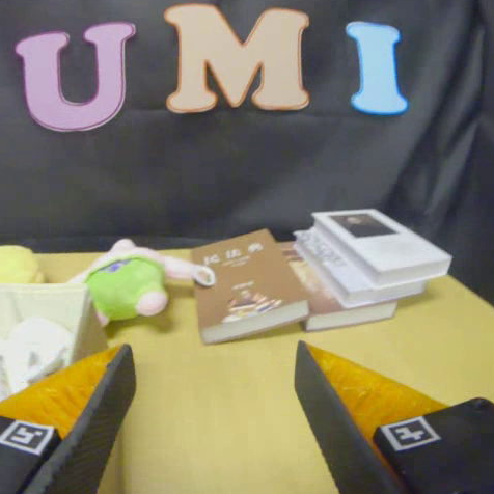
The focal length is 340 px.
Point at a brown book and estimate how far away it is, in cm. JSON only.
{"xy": [246, 290], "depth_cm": 51.7}
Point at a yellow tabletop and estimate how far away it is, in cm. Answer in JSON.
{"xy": [215, 416], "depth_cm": 34.0}
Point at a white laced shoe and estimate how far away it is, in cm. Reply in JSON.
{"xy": [12, 359], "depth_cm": 27.2}
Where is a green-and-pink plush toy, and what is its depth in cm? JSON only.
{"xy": [127, 286], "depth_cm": 46.2}
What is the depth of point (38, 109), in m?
0.727
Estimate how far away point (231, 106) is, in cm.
78.8
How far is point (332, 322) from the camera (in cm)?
48.7
